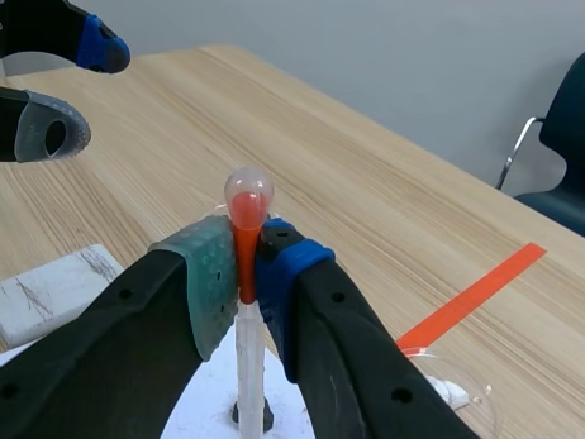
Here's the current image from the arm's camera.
1. How far is the spot at [10, 399] from where the picture was taken (cm)? Round it.
Its depth is about 6 centimeters.
2. how about the spot at [418, 65], is it farther than 200 centimeters from the camera
no
3. Report the depth value at the spot at [194, 294]. [cm] Round it.
Looks like 10 centimeters.
4. Give the 3D distance separating the spot at [151, 6] and the spot at [584, 337]. [cm] Round it.
I'd say 105 centimeters.
5. How far back from the lens is the spot at [312, 380] (cm)? Round it.
Estimated at 9 centimeters.
6. Where along the depth axis is the spot at [151, 6], counting from the camera (cm)? Round it.
I'd estimate 110 centimeters.
